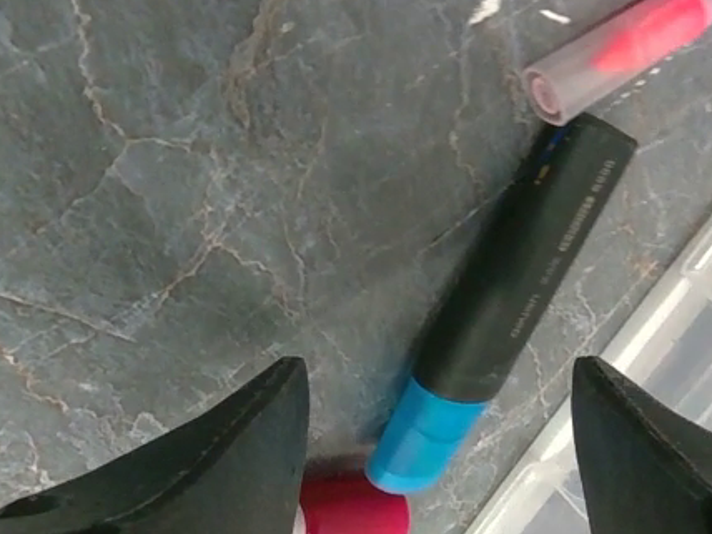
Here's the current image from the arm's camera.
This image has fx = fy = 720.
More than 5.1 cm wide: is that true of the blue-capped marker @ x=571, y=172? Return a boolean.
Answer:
False
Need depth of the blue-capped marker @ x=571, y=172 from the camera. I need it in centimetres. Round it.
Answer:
15
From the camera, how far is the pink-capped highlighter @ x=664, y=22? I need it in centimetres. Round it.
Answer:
14
